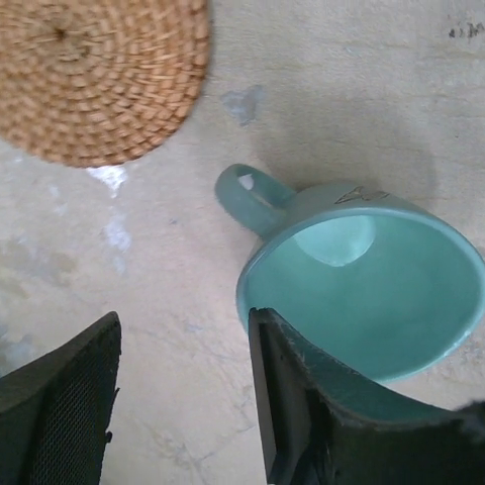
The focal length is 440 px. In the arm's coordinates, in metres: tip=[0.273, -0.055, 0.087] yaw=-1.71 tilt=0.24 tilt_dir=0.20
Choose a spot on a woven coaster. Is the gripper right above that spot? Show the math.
Woven coaster: pixel (75, 71)
Where the gripper would land: (210, 210)
Gap right in the image ≈ -0.053 m
Gap up in the image ≈ 0.064 m
Image right, in the arm's axes = (cos(yaw), sin(yaw)) = (cos(-1.71), sin(-1.71)) = (-0.139, -0.990)
Image up, in the arm's axes = (-sin(yaw), cos(yaw)) = (0.990, -0.139)
Move = gap right · image right + gap up · image up = -0.053 · (-0.139, -0.990) + 0.064 · (0.990, -0.139) = (0.071, 0.044) m
Target = tip + move = (0.273, -0.055) + (0.071, 0.044) = (0.344, -0.011) m
Length of the move = √(0.071² + 0.044²) = 0.084 m
Lined up (within 0.02 m)? 0.084 ≥ 0.02, so no
